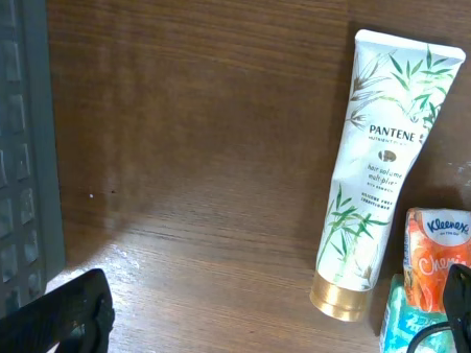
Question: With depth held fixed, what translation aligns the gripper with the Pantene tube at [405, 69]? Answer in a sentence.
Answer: The gripper is lined up with the Pantene tube at [405, 69] once it moves 0.088 m right and 0.029 m up.

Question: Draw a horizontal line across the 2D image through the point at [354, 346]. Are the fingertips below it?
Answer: No.

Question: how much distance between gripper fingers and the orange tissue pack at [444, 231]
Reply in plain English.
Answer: Straight-line range from the fingertips to the orange tissue pack at [444, 231]: 0.197 m.

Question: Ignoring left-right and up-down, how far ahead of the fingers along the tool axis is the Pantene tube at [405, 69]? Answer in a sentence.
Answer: Only counting the approach direction, the Pantene tube at [405, 69] is forward of the fingertip plane by 0.169 m.

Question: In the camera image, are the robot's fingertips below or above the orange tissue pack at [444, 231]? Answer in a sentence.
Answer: The robot's fingertips appear below the orange tissue pack at [444, 231] in the camera image.

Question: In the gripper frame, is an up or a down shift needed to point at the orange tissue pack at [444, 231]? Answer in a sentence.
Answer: In the end effector's frame, the vertical direction toward the orange tissue pack at [444, 231] is down.

